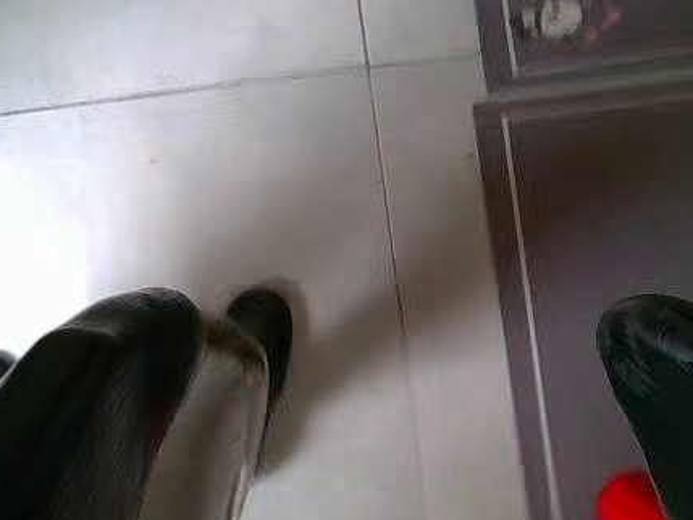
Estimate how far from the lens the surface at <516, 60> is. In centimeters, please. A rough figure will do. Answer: 66 centimeters
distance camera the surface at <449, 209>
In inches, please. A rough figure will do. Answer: 26 inches
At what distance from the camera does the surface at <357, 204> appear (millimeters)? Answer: 653 millimeters
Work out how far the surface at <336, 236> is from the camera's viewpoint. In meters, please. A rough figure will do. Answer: 0.65 meters
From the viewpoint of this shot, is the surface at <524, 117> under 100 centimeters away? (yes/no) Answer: yes
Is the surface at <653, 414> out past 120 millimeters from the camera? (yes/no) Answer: no
